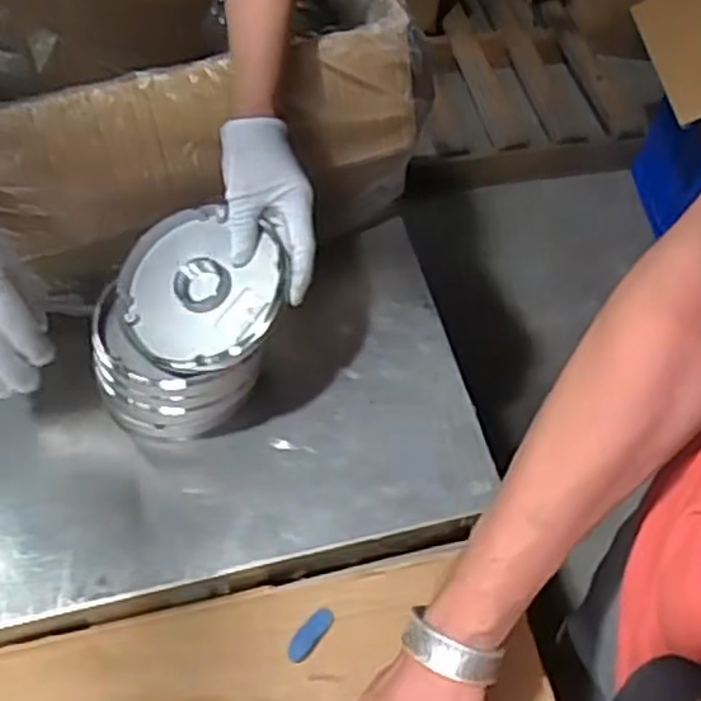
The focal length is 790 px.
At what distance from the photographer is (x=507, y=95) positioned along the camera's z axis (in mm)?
1755

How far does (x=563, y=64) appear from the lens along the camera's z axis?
1.924m

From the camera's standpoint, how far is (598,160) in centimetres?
173.4

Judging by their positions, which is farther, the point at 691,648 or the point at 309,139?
the point at 309,139

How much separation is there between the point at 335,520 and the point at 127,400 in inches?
7.62

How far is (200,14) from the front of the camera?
833 millimetres

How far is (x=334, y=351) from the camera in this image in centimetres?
75.1

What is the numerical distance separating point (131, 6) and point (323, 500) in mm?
530

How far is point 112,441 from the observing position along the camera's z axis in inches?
27.52

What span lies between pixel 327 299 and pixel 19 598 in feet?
1.196

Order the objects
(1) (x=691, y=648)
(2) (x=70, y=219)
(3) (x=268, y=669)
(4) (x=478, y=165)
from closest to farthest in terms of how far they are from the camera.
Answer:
(1) (x=691, y=648)
(3) (x=268, y=669)
(2) (x=70, y=219)
(4) (x=478, y=165)

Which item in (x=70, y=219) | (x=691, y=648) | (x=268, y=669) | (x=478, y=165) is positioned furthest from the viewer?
(x=478, y=165)

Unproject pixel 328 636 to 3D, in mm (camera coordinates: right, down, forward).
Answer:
(-15, 218, 621)

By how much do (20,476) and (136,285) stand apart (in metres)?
0.180

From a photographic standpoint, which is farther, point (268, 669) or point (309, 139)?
point (309, 139)

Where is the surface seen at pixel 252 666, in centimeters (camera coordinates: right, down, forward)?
(-7.1, 23.4, 61.2)

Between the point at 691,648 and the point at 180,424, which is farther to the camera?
the point at 180,424

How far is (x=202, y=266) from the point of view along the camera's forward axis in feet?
2.107

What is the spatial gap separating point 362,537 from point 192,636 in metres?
0.147

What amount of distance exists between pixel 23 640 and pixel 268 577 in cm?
18.2

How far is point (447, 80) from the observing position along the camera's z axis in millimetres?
1723

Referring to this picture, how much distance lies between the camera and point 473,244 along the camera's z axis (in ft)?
5.261

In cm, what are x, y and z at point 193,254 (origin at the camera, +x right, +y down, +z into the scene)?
(-12.7, -8.0, 65.8)
